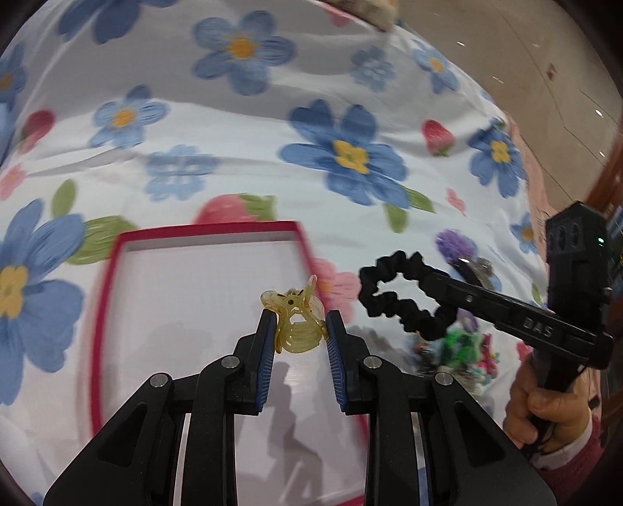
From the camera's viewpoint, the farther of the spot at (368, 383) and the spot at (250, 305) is the spot at (250, 305).
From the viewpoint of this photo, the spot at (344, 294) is 0.261 meters away.
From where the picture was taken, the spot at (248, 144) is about 0.360 meters away.
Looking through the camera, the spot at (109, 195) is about 0.247 meters away.
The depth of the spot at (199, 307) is 0.212 meters.
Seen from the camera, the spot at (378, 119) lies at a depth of 0.455 meters.
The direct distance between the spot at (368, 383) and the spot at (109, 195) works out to 0.360 meters.
